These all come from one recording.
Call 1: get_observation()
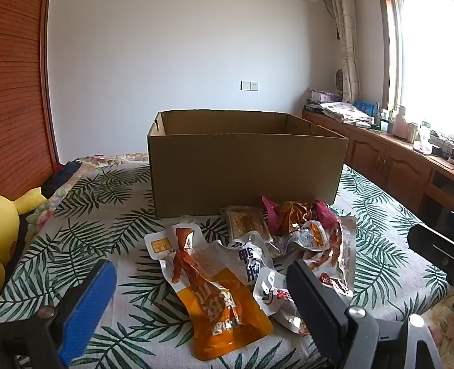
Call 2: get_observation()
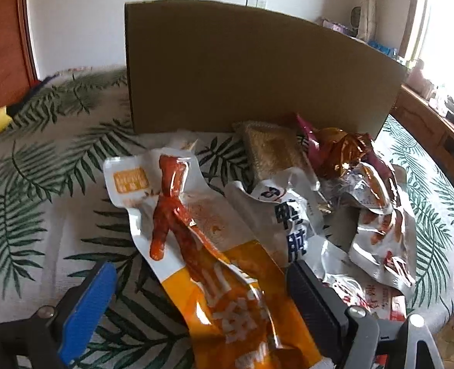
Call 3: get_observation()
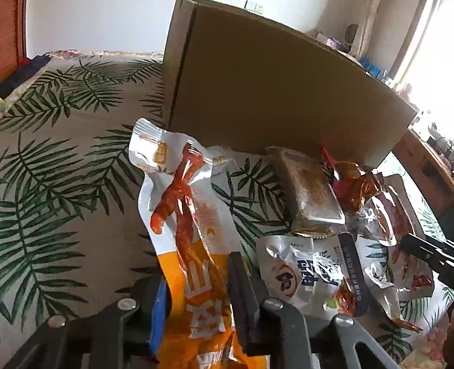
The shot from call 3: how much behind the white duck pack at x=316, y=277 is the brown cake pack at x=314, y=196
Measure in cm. 5.6 cm
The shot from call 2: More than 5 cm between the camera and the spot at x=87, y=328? yes
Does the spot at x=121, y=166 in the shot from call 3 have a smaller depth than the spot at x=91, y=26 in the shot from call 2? yes
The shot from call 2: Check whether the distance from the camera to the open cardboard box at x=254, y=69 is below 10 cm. no
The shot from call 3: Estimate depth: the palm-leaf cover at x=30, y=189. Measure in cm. 12.6 cm
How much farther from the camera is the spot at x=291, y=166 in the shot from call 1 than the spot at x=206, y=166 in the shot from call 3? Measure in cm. 19.5 cm
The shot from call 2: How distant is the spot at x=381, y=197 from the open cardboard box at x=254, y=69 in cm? 15.0 cm
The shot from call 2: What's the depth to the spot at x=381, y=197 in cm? 16.9 cm
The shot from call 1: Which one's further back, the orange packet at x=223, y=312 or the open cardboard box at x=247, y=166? the open cardboard box
